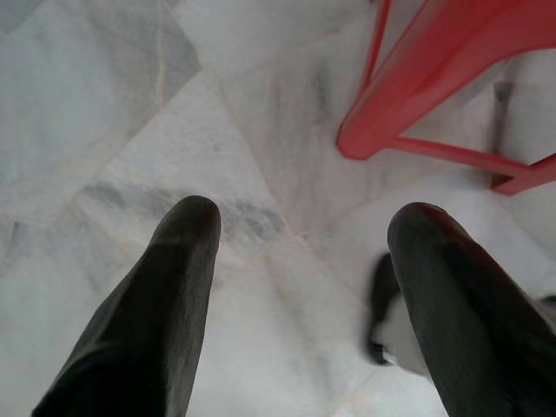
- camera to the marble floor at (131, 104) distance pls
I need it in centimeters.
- Depth: 66.5 centimeters.
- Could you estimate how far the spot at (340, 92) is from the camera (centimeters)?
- Maybe 63.7 centimeters.
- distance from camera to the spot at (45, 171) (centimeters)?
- The spot at (45, 171) sits about 67.6 centimeters away.
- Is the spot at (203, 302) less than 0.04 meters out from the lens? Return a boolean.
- false
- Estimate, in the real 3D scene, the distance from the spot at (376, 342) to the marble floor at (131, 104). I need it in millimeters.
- I'd say 632 millimeters.
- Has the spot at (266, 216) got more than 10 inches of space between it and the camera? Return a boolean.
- true
